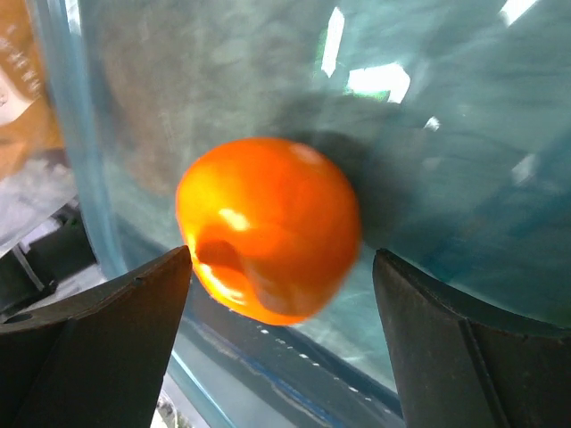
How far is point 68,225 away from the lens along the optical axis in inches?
17.54

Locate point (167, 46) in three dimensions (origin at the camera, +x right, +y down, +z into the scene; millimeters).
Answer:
(-68, -89, 188)

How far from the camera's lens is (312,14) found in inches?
5.00

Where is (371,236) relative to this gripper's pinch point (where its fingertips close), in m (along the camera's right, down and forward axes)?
(0.041, -0.007, 0.011)

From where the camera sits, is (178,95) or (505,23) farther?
(178,95)

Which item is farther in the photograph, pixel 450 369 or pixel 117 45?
pixel 117 45

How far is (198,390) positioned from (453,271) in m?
0.453

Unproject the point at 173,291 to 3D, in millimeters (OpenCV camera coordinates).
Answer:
(-43, 29, 126)

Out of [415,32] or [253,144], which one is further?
[253,144]

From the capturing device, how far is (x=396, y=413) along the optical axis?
0.710 ft

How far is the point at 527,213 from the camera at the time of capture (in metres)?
0.113

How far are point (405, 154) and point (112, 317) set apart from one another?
10.8 centimetres

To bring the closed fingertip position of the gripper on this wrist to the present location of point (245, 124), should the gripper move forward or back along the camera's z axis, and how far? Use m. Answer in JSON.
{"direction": "forward", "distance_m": 0.029}

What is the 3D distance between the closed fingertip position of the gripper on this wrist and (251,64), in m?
0.086

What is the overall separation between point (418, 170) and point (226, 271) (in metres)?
0.081

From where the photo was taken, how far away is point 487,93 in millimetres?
104

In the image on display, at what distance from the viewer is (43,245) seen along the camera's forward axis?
1.361ft

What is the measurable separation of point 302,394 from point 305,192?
230 mm

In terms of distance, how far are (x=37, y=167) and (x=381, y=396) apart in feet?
0.862

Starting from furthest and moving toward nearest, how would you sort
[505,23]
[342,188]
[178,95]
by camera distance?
[178,95]
[342,188]
[505,23]

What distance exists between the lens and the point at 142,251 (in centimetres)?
37.8

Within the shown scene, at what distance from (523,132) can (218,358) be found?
1.157 feet

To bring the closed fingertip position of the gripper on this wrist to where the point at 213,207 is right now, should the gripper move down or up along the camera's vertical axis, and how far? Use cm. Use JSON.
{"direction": "up", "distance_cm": 2.0}

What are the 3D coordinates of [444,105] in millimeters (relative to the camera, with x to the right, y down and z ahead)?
(49, -35, 113)

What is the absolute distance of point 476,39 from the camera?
9.9 centimetres

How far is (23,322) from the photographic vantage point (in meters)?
0.071

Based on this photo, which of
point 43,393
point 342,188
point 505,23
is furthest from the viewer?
point 342,188
